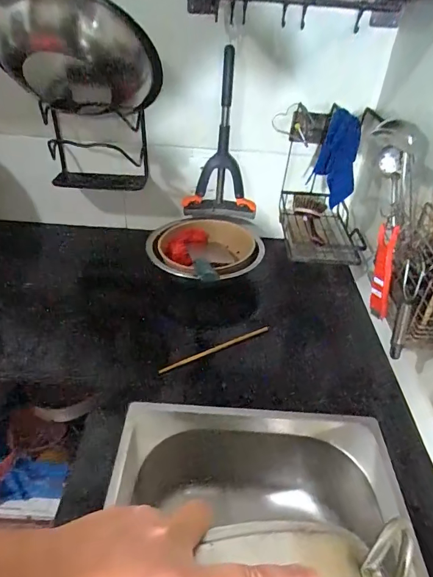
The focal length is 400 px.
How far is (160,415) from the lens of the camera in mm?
632

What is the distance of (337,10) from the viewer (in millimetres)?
726

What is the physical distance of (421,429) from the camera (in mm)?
615

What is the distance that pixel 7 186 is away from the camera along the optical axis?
105.8 cm

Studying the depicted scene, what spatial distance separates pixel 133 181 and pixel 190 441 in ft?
2.19

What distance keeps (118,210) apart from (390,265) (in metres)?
0.69

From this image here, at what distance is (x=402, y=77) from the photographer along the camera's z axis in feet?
2.52

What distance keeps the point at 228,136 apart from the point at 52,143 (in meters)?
0.39

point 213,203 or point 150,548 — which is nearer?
point 150,548

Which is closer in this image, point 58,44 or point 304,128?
point 58,44

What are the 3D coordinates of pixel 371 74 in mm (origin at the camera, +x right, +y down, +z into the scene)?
(331, -457, 861)

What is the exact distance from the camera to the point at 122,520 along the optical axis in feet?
0.73

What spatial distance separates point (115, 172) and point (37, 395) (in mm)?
575

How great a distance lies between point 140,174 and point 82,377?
51.6 cm

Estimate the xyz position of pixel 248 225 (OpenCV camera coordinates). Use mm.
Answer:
(81, -159, 1017)

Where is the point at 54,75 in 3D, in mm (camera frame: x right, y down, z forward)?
(-283, -371, 706)

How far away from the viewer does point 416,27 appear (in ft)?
2.34

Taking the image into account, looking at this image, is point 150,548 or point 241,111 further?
point 241,111

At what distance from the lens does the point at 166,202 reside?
102.6 centimetres

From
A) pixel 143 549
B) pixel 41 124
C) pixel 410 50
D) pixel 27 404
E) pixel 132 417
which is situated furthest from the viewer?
pixel 27 404

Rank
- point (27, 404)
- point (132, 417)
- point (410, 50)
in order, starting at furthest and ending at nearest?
point (27, 404) > point (410, 50) > point (132, 417)

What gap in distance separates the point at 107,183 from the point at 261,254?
1.469ft

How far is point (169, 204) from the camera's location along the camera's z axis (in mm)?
1029
